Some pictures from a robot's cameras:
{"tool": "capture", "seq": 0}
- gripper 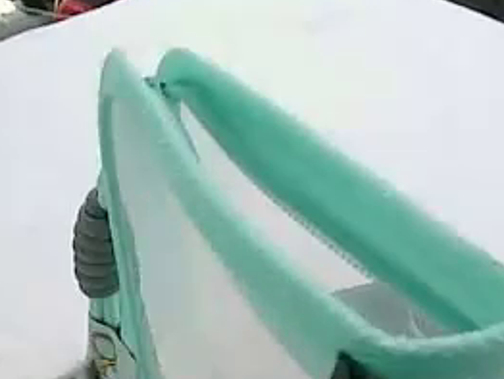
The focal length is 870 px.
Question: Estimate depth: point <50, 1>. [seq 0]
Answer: 223.4 centimetres

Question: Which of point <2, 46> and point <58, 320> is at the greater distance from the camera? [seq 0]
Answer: Point <2, 46>

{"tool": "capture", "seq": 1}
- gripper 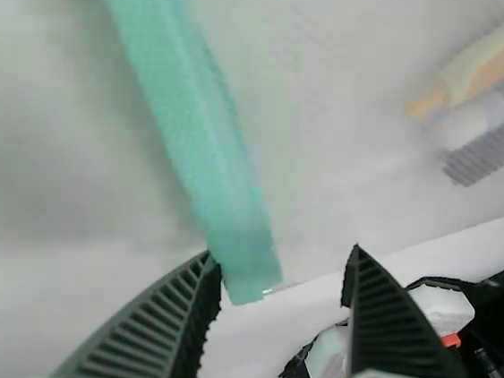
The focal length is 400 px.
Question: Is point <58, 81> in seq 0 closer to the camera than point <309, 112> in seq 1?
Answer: No

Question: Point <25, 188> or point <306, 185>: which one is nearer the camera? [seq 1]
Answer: Point <25, 188>

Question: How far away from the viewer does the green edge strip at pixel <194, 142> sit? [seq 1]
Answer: 10.5 centimetres

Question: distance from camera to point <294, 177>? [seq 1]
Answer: 14.3 centimetres

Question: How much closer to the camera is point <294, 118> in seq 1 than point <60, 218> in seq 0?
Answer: 35.1 centimetres

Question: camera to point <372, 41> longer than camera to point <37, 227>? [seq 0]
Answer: Yes

